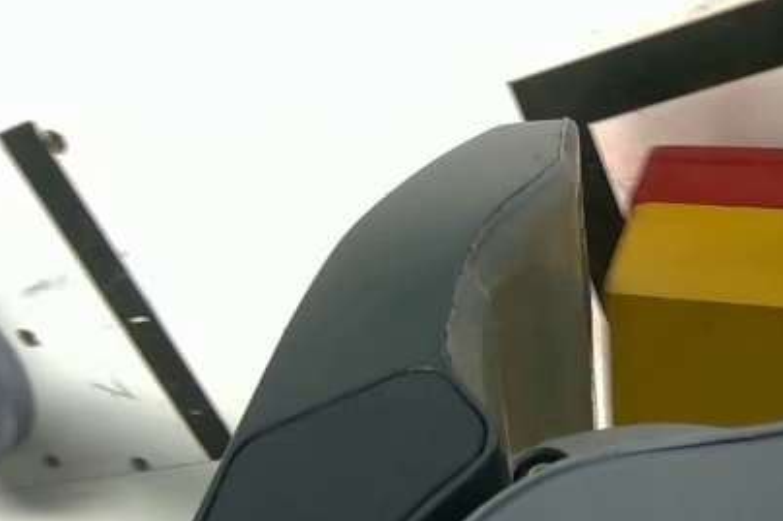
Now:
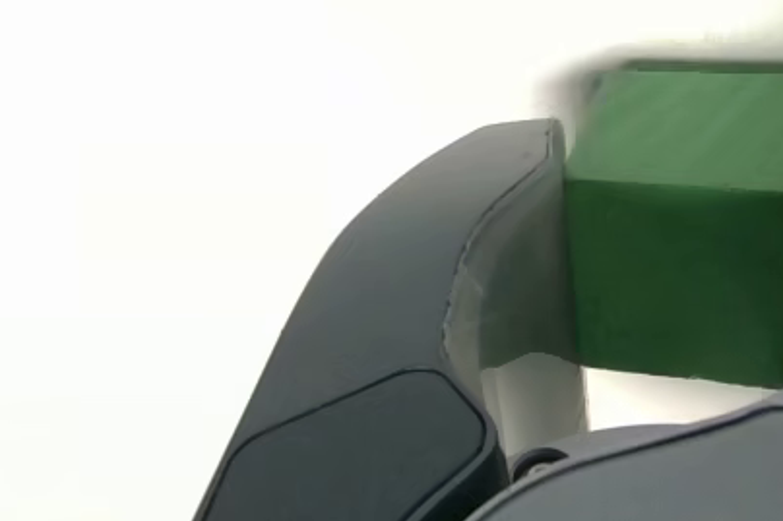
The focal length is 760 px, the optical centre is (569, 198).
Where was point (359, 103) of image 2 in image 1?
out of view
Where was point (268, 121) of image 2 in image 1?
out of view
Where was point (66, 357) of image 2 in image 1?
out of view
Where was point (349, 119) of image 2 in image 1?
out of view
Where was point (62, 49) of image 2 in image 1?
out of view
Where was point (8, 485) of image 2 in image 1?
out of view
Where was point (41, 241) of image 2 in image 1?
out of view
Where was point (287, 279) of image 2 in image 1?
out of view
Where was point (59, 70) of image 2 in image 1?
out of view
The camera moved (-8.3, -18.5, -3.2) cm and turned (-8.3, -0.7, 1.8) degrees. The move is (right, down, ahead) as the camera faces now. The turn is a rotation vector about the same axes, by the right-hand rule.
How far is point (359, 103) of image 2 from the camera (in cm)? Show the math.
In image 1: out of view, so can't triangulate
Estimated depth ~ 17.4 cm
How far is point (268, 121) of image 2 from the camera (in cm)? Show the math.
In image 1: out of view, so can't triangulate
Estimated depth ~ 18.3 cm
